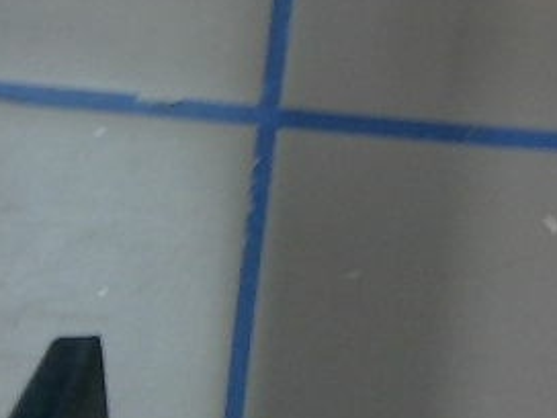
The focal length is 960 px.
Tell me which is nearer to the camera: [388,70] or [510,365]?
[388,70]

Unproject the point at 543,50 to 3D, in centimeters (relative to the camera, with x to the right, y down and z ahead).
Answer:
(12.9, -7.7, 45.6)

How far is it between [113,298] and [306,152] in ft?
0.39

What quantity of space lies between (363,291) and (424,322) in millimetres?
35

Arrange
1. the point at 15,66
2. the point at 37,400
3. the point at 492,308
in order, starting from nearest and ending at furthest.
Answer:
the point at 37,400 → the point at 15,66 → the point at 492,308

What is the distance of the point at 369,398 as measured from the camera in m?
0.50

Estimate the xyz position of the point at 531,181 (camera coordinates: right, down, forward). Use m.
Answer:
(0.125, -0.014, 0.471)

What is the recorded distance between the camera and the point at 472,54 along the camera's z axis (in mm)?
456

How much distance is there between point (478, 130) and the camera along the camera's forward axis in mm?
465

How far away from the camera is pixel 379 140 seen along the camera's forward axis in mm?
465

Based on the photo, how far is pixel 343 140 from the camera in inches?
18.32

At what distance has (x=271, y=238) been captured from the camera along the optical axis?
0.48 meters

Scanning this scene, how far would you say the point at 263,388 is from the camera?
49.4cm

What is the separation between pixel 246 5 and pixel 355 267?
140 mm

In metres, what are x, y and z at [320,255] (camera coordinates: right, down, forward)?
(0.021, 0.023, 0.478)

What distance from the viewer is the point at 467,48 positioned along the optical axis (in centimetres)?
45.5

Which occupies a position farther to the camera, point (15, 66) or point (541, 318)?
point (541, 318)

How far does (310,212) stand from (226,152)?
0.166ft

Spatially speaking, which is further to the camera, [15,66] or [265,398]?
[265,398]

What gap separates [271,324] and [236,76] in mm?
125

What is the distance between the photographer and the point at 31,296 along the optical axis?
1.582ft

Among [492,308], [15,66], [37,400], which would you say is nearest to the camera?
[37,400]
